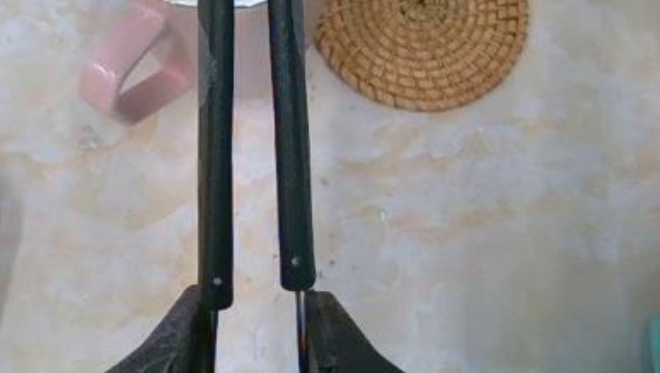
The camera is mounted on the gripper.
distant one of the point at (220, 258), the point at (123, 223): The point at (123, 223)
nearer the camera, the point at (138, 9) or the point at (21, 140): The point at (138, 9)
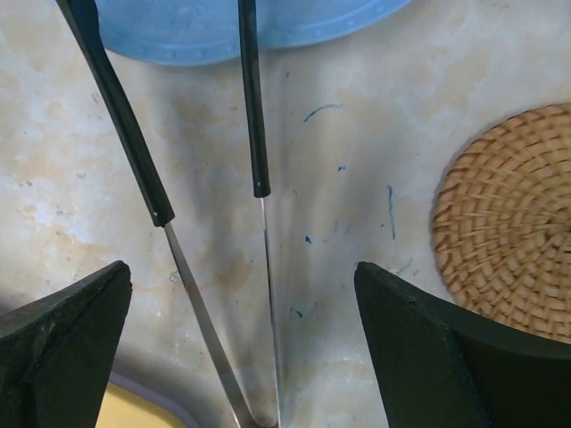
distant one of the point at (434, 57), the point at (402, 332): The point at (434, 57)
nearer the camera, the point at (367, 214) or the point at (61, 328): The point at (61, 328)
